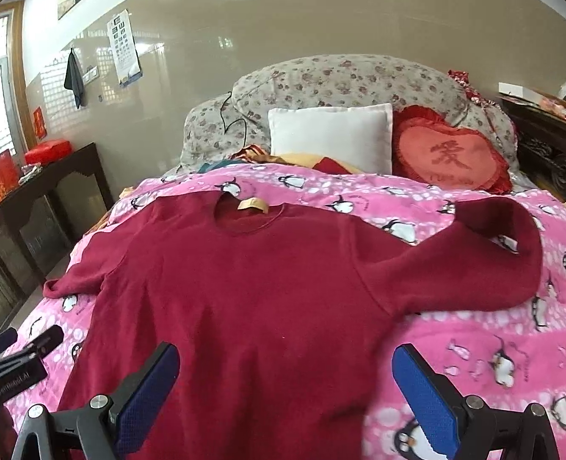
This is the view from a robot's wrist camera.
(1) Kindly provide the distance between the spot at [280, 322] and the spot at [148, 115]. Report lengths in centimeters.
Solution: About 150 centimeters.
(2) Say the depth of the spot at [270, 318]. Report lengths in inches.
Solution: About 10 inches.
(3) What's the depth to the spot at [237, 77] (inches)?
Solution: About 43 inches.
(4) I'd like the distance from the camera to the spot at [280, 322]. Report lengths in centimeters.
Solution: About 24 centimeters.
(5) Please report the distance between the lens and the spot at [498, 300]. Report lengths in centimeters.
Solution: About 20 centimeters.
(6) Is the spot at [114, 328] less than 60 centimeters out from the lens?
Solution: Yes.
